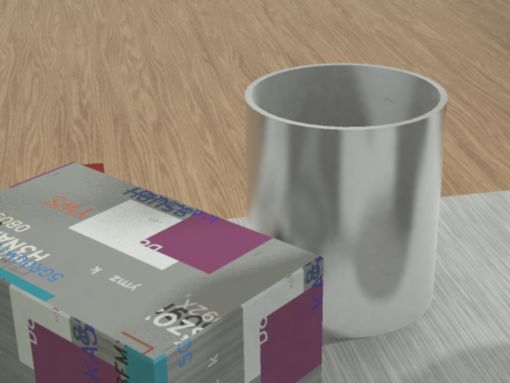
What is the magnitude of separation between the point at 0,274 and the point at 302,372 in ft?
0.33

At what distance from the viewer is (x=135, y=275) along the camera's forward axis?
0.934ft

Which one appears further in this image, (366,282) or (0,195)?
(366,282)

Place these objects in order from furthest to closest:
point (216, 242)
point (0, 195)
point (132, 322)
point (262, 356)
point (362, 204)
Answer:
1. point (362, 204)
2. point (0, 195)
3. point (216, 242)
4. point (262, 356)
5. point (132, 322)

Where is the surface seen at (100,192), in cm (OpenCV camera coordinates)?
(-5.6, 0.0, 33.9)

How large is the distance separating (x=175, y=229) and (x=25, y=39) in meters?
3.61

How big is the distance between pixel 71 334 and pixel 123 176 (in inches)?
89.44

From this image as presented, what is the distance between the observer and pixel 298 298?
0.950 feet

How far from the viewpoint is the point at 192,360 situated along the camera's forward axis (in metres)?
0.26

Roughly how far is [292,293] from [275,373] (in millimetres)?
26

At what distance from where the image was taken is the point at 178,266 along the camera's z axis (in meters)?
0.29

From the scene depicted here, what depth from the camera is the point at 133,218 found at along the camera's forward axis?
1.050 ft

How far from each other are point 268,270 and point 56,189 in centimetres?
9.7

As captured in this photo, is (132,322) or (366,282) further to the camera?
(366,282)

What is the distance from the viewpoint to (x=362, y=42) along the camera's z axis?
11.934ft

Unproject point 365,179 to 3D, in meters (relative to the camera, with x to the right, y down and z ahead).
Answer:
(0.046, -0.005, 0.395)

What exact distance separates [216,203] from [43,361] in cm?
207.4

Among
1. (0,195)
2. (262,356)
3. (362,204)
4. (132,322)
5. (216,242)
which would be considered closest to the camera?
(132,322)

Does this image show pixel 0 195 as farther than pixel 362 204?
No

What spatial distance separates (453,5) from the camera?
413.5cm

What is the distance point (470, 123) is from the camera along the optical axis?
9.300ft

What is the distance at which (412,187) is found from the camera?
1.332 feet

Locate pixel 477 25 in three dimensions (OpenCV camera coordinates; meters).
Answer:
(0.906, -0.673, 3.830)
